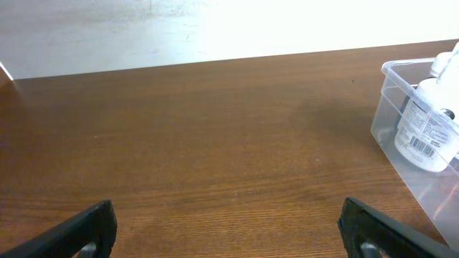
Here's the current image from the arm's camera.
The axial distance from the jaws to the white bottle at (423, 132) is 14.1 centimeters.
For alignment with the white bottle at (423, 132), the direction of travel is right.
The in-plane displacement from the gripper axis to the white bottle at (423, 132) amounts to 19.9 centimeters to the right and 3.5 centimeters down.
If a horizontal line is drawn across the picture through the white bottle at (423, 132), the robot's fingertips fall below it.
